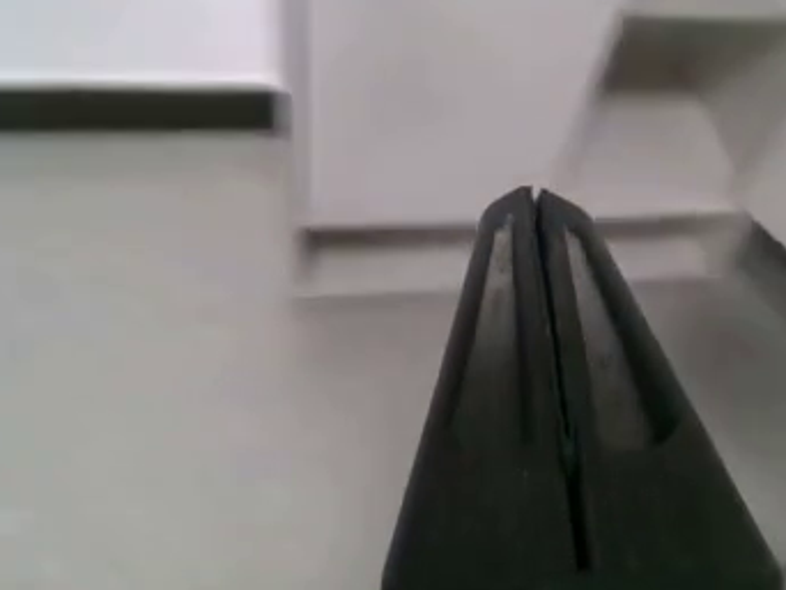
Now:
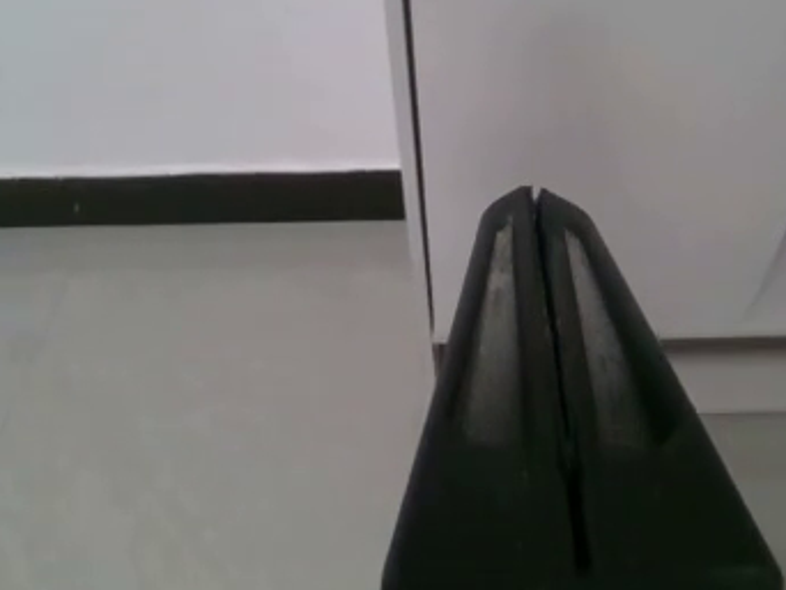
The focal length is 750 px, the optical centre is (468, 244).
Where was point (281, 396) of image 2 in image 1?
[172, 290]
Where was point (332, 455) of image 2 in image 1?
[223, 335]
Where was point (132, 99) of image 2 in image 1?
[7, 26]
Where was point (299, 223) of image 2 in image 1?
[171, 140]
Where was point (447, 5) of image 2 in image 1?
out of view
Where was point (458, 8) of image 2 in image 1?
out of view
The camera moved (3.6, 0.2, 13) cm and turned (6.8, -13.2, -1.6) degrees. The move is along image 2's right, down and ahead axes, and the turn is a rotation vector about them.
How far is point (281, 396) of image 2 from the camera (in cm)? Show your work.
Match in image 1: (172, 290)
Lens distortion: small
Corrected for the turn = (172, 290) rotated by (-6.8, 13.2, 1.6) degrees = (353, 370)
Shift in x = 353 − 281 = 72 px
Pixels from centre = 353 − 468 = -115 px
Depth = (focal length × move right − pixels from centre × move ahead) / shift = (750 × 3.6 − (-115) × 13) / 72 = (2700 − (-1495)) / 72 = 4195 / 72 = 58.3 cm
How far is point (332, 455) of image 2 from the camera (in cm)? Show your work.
Match in image 1: (223, 335)
Lens distortion: small
Corrected for the turn = (223, 335) rotated by (-6.8, 13.2, 1.6) degrees = (397, 417)
Shift in x = 397 − 332 = 65 px
Pixels from centre = 397 − 468 = -71 px
Depth = (focal length × move right − pixels from centre × move ahead) / shift = (750 × 3.6 − (-71) × 13) / 65 = (2700 − (-923)) / 65 = 3623 / 65 = 55.7 cm
